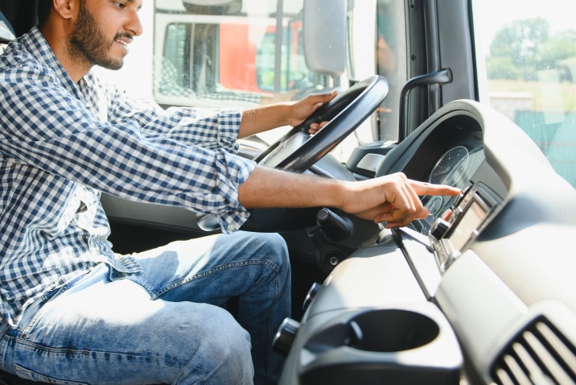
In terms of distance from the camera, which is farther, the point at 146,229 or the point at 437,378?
the point at 146,229

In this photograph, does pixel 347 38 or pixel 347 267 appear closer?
pixel 347 267

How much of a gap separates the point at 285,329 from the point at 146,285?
21.5 inches

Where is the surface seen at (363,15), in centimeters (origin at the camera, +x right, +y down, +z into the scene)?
(28, -66, 229)

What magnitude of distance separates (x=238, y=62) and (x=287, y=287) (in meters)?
1.13

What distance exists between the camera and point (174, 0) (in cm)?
244

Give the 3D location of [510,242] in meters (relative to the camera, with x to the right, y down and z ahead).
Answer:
(0.34, 0.08, 0.97)

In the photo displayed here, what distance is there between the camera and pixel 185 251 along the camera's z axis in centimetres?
164

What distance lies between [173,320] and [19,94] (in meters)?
0.54

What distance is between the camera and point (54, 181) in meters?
1.31

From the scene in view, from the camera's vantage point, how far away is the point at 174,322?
116cm

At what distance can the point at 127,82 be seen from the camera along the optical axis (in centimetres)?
245

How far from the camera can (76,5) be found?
1.48m

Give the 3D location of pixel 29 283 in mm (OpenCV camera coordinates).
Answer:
(-545, 191, 1271)

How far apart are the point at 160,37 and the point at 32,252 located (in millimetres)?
1382

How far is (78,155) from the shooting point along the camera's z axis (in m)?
1.16

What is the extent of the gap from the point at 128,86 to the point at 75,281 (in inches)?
50.1

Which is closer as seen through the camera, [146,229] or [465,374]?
[465,374]

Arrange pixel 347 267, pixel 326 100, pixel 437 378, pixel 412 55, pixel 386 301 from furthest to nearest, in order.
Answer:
1. pixel 412 55
2. pixel 326 100
3. pixel 347 267
4. pixel 386 301
5. pixel 437 378

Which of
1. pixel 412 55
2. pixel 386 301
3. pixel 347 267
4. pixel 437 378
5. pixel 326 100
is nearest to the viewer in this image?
pixel 437 378

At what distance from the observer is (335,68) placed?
2.24m

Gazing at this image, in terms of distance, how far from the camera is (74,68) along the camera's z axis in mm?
1518

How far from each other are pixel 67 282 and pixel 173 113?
2.37 ft
